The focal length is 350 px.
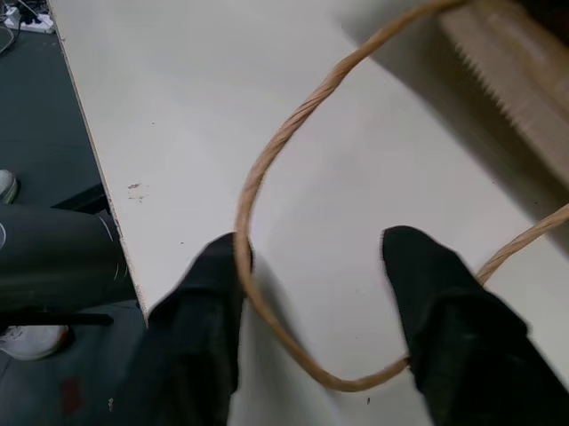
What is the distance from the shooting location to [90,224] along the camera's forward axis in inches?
13.03

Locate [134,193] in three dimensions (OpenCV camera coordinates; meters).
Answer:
(-0.056, -0.008, 0.135)

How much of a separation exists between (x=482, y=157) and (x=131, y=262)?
0.431ft

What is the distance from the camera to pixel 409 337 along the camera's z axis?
0.07 m

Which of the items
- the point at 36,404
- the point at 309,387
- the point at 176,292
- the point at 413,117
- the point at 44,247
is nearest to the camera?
the point at 176,292

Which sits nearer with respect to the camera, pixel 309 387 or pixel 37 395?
pixel 309 387

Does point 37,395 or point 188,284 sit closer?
point 188,284

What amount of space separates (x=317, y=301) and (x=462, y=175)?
0.231 ft

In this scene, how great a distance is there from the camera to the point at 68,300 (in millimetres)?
304

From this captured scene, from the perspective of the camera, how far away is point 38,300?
0.28 meters

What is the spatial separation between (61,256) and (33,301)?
0.04 meters

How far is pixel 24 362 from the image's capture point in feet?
2.71

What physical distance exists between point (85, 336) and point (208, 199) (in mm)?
884

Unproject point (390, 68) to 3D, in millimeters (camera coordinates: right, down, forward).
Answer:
(46, -60, 144)

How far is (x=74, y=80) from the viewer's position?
170 millimetres

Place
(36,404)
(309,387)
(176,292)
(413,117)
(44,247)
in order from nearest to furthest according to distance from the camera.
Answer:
(176,292)
(309,387)
(413,117)
(44,247)
(36,404)

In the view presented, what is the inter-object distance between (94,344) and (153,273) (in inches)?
33.97

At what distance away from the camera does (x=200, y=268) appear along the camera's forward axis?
7.6cm

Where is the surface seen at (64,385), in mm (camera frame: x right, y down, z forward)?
(-499, 399, 800)

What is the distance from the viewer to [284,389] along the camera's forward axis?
3.72 inches

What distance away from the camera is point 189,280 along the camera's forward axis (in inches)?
2.82

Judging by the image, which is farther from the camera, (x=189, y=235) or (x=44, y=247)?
(x=44, y=247)
